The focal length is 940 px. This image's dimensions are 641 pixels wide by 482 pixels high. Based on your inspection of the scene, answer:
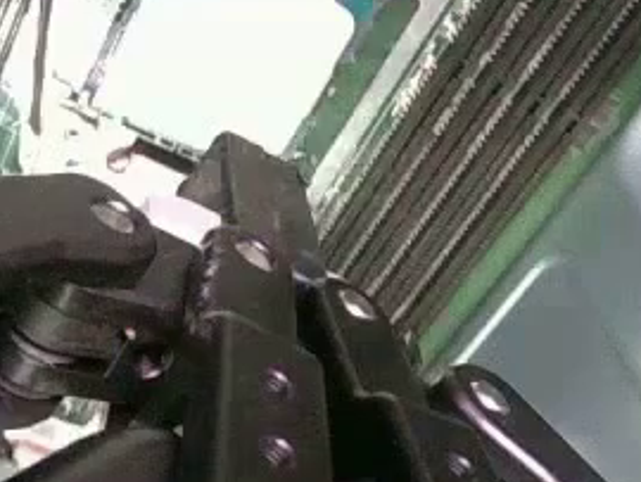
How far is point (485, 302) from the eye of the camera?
25.5cm

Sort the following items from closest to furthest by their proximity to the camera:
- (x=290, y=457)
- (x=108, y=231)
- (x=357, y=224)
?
(x=290, y=457) < (x=108, y=231) < (x=357, y=224)

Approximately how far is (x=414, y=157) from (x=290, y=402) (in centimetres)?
14.8

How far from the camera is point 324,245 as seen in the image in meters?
0.24

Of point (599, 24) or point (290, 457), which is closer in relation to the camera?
point (290, 457)

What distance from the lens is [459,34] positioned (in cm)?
21.7

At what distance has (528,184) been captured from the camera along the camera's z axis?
237 millimetres

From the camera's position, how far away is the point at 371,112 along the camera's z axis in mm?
225

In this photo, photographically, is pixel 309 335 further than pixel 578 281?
No

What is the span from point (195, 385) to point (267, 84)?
130 mm

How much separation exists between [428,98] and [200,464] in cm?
15.9

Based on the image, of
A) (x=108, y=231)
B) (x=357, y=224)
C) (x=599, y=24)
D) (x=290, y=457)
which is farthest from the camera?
(x=357, y=224)

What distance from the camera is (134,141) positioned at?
0.22m

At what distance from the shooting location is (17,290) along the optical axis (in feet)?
0.33

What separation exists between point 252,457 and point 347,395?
3.3cm

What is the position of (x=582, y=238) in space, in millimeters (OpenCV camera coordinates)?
(61, -1, 233)

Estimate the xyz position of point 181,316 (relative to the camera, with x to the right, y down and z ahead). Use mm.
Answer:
(-17, 9, 110)

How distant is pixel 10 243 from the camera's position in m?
0.09

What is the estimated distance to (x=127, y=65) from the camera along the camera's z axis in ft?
0.67

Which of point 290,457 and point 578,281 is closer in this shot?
point 290,457

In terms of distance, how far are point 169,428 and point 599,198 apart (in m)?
0.17

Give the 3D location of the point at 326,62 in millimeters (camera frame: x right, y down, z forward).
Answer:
(1, -39, 209)
